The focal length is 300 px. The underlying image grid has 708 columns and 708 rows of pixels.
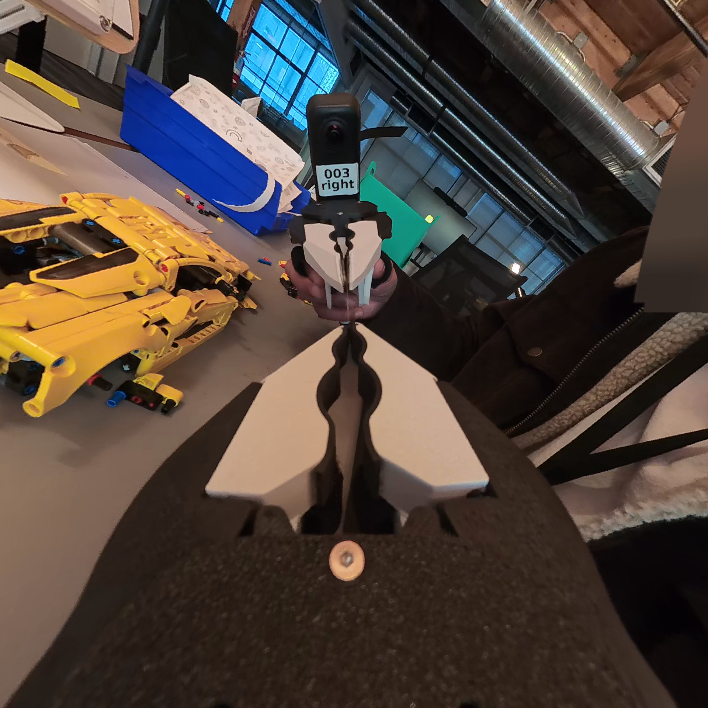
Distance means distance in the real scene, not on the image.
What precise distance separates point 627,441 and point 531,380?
104mm

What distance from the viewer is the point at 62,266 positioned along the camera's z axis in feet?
0.470

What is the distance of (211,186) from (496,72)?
5.395m

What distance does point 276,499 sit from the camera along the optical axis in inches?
2.50

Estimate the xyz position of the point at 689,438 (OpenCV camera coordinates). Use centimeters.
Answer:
(22.4, 5.7, 19.9)

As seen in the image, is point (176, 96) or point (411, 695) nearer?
point (411, 695)

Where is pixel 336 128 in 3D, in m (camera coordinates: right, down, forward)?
(-0.015, -0.188, 0.248)

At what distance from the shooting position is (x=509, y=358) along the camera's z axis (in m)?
0.373

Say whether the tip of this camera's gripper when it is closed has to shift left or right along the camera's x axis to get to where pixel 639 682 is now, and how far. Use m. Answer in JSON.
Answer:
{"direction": "right", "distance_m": 0.039}

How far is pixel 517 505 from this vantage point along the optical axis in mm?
62

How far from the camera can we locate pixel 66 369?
0.126 meters

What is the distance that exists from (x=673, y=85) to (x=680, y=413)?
4.807 metres

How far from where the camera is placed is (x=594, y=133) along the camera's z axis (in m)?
2.905

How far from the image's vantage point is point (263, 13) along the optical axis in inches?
192.24

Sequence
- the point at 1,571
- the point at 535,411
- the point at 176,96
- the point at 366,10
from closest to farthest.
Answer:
the point at 1,571 → the point at 535,411 → the point at 176,96 → the point at 366,10

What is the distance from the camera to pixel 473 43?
391.9 cm

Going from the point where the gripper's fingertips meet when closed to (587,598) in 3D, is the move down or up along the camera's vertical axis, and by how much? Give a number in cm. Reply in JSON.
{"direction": "down", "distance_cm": 5.5}

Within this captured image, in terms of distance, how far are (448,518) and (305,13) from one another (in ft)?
22.236

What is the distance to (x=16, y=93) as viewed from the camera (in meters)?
0.375

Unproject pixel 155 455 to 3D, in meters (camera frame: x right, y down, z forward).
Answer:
(-0.108, 0.055, 0.162)

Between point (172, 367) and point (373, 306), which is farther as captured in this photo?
point (373, 306)

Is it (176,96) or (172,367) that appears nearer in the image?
(172,367)

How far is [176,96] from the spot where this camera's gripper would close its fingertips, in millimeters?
642

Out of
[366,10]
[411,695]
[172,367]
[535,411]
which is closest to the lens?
[411,695]

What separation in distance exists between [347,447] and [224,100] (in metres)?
0.700

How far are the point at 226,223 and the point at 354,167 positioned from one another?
318 mm

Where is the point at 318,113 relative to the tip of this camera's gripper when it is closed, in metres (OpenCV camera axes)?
(-0.029, -0.179, 0.086)
